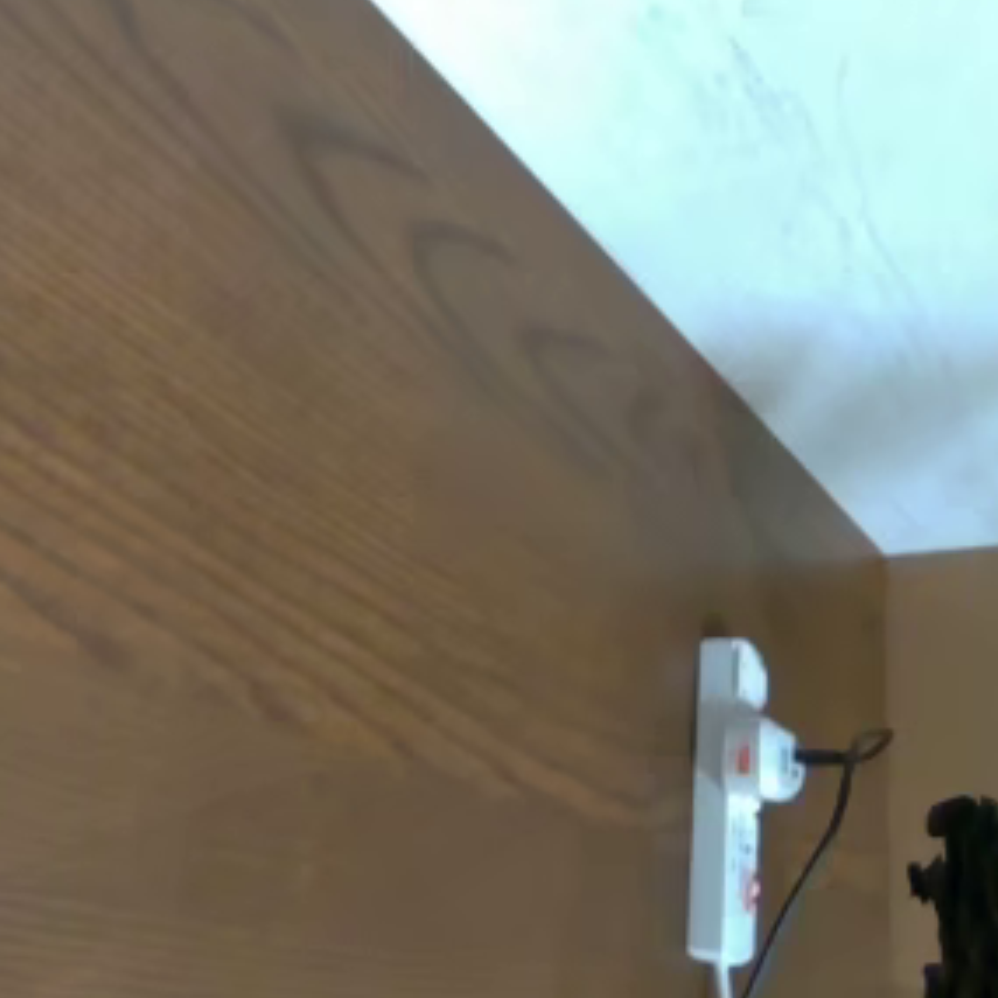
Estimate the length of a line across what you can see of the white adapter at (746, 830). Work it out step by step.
True span ≈ 20.2 cm
Edges: (741, 965), (753, 650)
Apparent span = √((753 − 741)² + (965 − 650)²) = 315 px
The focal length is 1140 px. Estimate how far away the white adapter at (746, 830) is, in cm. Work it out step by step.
Depth = focal length × true span ÷ apparent span = 1140 × 20.2 ÷ 315 = 73.1 cm
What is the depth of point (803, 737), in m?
0.934
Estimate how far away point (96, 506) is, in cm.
39.8
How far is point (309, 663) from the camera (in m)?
0.475
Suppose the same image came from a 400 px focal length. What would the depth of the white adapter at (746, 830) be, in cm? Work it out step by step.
Depth = focal length × true span ÷ apparent span = 400 × 20.2 ÷ 315 = 25.7 cm
